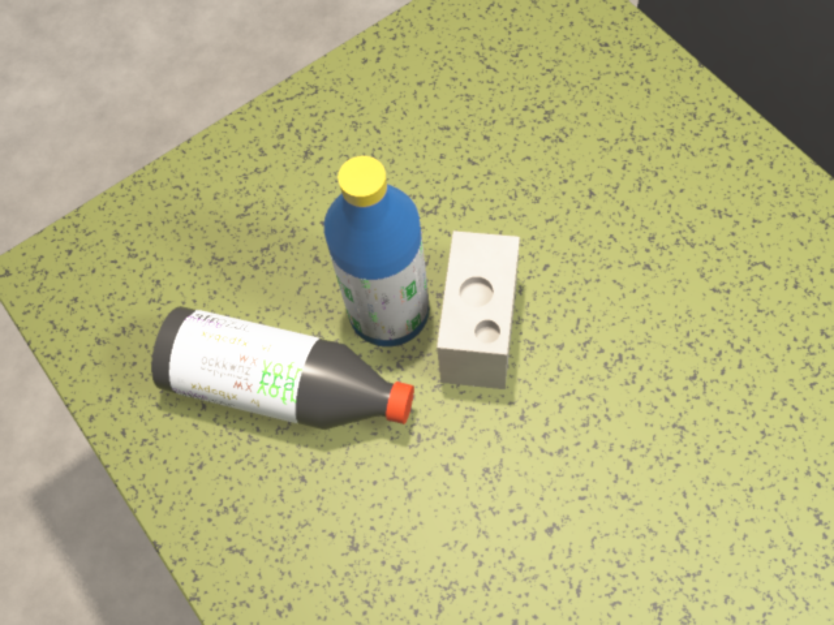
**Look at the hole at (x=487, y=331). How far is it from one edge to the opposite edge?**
19 mm

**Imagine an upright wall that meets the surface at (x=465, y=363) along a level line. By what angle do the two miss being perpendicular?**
90°

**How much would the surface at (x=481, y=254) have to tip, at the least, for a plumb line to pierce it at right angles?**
0°

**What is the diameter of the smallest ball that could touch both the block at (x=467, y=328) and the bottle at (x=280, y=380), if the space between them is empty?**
24 mm

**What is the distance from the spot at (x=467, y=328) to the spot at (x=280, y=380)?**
141 mm

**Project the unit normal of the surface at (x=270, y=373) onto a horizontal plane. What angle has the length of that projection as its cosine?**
70°

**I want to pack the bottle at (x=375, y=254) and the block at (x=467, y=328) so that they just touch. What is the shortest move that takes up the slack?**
17 mm

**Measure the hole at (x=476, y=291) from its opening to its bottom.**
11 mm

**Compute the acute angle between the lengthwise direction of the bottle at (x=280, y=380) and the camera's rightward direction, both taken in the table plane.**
15°

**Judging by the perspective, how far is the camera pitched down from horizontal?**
65°

